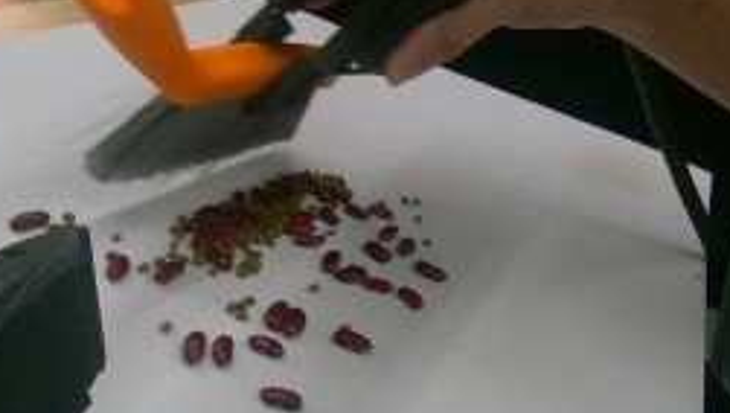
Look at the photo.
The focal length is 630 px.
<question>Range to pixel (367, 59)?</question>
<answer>About 28.4 centimetres.</answer>
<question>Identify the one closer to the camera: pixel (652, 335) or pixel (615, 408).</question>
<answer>Pixel (615, 408).</answer>
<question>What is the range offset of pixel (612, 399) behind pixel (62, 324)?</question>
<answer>About 20.6 centimetres.</answer>
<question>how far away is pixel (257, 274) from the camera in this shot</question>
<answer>About 29.7 centimetres.</answer>
